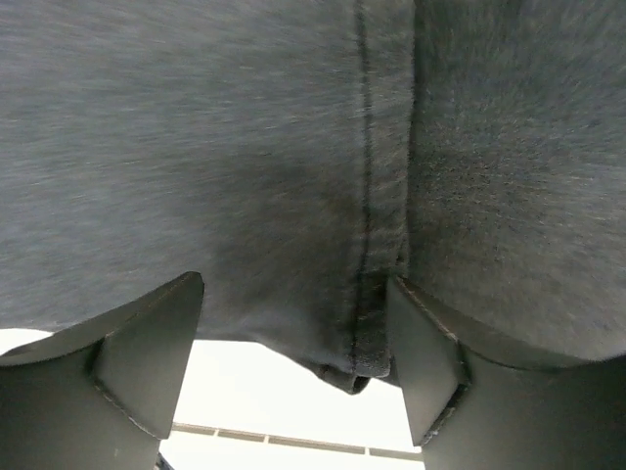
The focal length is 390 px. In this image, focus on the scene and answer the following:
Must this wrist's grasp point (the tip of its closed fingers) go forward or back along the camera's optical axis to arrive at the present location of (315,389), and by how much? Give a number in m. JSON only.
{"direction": "forward", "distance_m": 0.114}

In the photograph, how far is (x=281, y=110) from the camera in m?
0.132

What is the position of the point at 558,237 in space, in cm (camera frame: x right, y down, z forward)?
(9.0, 0.0, 13.5)

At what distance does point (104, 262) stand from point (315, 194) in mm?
101

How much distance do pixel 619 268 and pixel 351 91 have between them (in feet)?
0.368

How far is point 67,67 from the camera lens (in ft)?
0.454

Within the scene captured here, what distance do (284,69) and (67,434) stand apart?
113 millimetres

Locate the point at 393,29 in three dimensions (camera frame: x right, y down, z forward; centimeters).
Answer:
(2.6, -6.2, 11.3)

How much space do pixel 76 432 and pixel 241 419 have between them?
0.903 ft

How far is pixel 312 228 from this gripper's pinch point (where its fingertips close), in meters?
0.022

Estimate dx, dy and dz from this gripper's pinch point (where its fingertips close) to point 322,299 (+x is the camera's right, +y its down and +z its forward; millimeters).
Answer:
(12, 9, 12)

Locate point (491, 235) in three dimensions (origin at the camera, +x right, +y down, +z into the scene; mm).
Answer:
(68, -1, 140)

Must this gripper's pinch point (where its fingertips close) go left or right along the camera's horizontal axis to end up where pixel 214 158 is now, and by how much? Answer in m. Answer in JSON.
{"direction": "left", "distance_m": 0.028}

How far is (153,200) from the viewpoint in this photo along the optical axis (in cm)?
15.4

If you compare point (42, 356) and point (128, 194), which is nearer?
point (42, 356)

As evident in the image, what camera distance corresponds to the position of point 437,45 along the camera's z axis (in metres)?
0.113

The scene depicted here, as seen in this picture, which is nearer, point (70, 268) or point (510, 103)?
point (510, 103)

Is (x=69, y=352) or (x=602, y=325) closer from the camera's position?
(x=69, y=352)

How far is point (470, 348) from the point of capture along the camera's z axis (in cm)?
7.6

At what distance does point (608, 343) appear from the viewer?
0.143 meters

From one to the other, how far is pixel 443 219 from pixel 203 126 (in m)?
0.094

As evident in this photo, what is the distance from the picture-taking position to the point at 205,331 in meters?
0.179

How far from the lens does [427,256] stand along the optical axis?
149 millimetres

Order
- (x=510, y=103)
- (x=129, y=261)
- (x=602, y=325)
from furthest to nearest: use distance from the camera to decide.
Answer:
1. (x=129, y=261)
2. (x=602, y=325)
3. (x=510, y=103)

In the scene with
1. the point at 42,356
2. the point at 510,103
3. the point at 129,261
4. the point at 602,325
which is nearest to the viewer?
the point at 42,356

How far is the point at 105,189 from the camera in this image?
0.156m

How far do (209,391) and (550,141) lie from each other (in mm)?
277
